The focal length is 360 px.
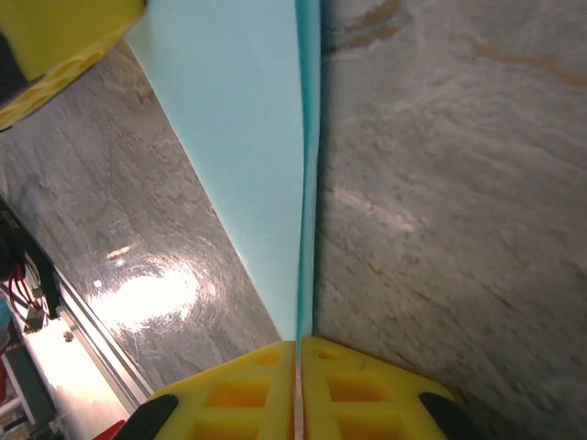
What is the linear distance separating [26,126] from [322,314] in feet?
0.826

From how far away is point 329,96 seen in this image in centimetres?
7.1

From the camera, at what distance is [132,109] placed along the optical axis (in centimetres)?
12.9

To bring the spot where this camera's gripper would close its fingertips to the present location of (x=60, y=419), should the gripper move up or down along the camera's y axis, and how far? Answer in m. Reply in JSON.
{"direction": "down", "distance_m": 0.327}

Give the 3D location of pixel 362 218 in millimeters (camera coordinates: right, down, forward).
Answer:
(14, 0, 74)

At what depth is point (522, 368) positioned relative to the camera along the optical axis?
0.199 feet

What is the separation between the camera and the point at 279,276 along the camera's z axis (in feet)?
0.318

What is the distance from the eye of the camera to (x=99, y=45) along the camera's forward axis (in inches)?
3.87

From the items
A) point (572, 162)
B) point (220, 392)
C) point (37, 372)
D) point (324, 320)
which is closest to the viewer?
point (572, 162)

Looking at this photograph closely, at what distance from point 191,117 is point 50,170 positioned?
0.175 m

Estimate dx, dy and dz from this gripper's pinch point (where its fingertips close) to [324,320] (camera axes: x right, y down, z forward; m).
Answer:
(0.006, -0.010, -0.002)

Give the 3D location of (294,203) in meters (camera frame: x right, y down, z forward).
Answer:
(0.000, -0.004, 0.085)

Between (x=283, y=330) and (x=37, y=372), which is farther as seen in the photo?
(x=37, y=372)

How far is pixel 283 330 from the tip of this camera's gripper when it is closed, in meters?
0.011

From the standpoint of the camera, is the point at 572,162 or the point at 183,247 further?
the point at 183,247

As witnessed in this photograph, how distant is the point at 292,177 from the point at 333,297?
30 mm

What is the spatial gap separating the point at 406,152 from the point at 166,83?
7.8cm

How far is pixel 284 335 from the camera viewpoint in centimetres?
10.3

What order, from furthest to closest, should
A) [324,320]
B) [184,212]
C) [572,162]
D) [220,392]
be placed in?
1. [184,212]
2. [324,320]
3. [220,392]
4. [572,162]

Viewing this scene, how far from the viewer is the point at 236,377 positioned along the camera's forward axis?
0.072 meters

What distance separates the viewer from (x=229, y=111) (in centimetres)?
9.1

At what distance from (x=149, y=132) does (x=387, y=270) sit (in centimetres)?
9.6

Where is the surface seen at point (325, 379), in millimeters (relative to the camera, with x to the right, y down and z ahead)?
(6, 31, 70)

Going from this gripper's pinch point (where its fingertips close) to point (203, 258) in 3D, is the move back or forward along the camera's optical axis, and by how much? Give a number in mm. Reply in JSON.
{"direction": "forward", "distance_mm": 31}

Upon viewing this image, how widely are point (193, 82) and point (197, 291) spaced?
7.5cm

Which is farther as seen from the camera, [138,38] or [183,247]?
[183,247]

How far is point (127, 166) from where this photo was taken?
0.146 m
